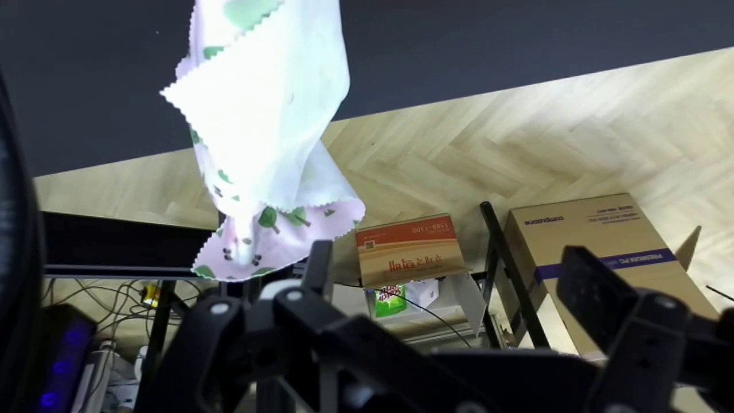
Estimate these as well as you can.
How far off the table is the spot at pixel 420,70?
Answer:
0.000 meters.
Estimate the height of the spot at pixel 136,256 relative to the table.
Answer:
0.174 meters.
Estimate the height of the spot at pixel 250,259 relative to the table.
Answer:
0.249 meters.
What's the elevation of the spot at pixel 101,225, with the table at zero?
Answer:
0.154 meters.
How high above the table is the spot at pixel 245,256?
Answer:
0.249 meters.
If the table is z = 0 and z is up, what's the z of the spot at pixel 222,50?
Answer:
0.238 meters.
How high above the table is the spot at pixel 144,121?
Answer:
0.000 meters.
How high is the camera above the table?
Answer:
0.372 meters.
